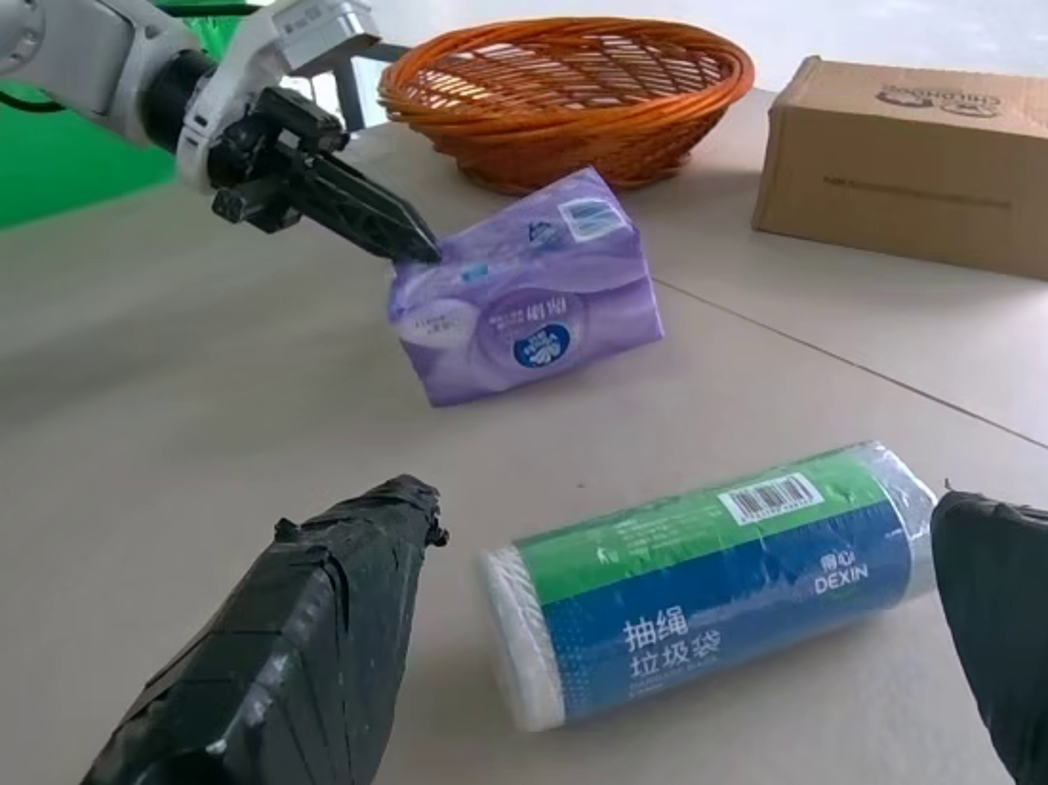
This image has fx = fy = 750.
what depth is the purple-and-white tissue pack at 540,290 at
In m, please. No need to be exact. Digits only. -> 0.33
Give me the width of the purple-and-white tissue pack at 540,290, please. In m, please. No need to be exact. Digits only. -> 0.11
